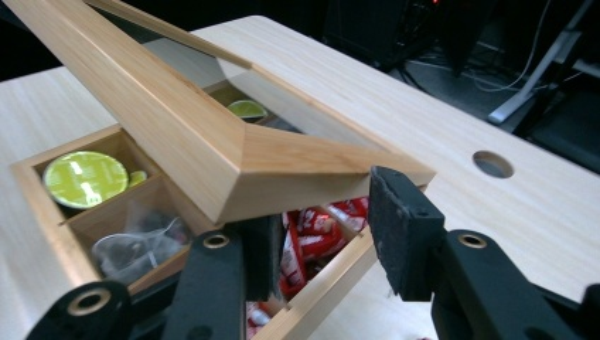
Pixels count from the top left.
Seen from the camera, the spot at column 505, row 85 lies at a depth of 1849 millimeters.
The spot at column 428, row 320 lies at roughly 246 millimeters from the camera.
From the lens, the spot at column 136, row 245 is about 211 millimeters away.
The scene depth at the spot at column 191, row 139 is 69 millimeters.
